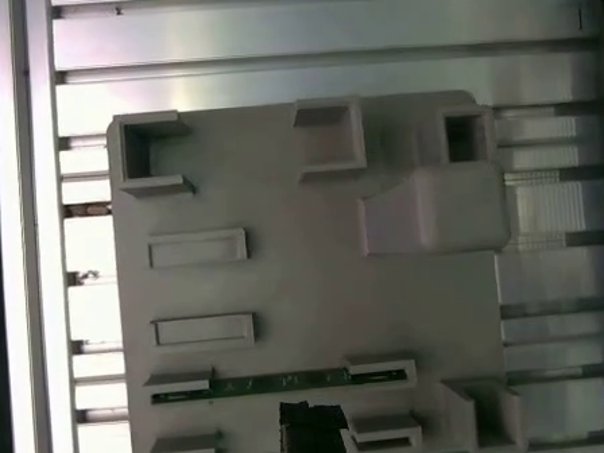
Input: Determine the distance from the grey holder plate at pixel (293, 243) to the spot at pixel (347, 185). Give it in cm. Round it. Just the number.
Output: 5
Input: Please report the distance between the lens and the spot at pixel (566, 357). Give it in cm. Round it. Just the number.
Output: 32
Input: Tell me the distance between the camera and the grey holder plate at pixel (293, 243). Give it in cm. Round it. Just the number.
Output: 31
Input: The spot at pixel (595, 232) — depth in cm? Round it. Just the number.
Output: 33
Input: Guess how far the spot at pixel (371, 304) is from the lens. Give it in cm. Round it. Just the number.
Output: 31
